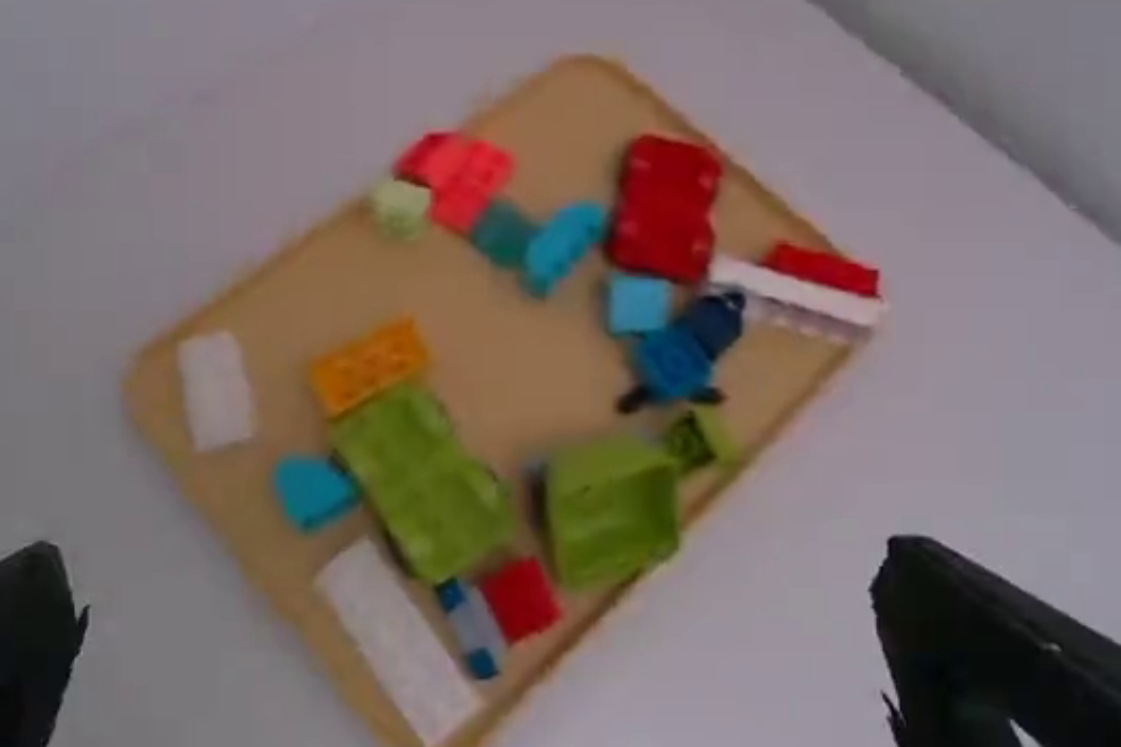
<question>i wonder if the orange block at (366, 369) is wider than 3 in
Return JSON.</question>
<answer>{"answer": false}</answer>
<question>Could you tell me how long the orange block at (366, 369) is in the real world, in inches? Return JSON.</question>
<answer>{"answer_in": 2.5}</answer>
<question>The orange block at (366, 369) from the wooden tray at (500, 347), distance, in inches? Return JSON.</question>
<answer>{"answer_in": 3.2}</answer>
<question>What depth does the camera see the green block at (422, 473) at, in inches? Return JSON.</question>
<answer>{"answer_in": 16.5}</answer>
